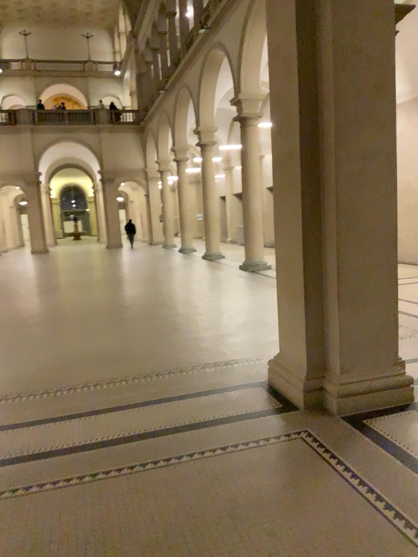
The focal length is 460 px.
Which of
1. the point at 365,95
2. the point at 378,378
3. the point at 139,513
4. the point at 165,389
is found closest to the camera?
the point at 139,513

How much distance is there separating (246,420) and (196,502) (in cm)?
110

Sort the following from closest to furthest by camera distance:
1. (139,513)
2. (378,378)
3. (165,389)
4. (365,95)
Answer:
1. (139,513)
2. (365,95)
3. (378,378)
4. (165,389)

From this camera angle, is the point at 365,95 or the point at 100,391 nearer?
the point at 365,95

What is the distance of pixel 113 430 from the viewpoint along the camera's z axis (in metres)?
3.57

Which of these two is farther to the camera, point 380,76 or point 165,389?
point 165,389

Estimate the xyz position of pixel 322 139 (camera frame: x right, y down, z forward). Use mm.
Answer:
(891, -1040, 3611)

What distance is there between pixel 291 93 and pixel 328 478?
9.29 ft

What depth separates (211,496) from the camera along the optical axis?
8.69 feet

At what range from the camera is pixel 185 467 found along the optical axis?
117 inches

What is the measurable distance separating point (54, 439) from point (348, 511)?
2.16 meters

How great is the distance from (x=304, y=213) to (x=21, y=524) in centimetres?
286

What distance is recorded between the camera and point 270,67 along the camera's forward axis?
12.3 feet

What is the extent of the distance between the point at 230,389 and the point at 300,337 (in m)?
0.87

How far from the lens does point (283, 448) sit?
10.3 ft

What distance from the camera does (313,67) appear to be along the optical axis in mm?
3559

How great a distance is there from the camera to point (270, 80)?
381cm

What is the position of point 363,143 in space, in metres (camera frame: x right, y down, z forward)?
(1.19, -0.98, 3.53)

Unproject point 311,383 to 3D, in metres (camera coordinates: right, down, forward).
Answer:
(0.85, 0.91, 3.82)

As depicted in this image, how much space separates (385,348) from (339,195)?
51.5 inches

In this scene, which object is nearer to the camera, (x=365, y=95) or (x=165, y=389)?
(x=365, y=95)

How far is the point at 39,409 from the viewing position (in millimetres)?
4055

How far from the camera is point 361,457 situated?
2977 mm
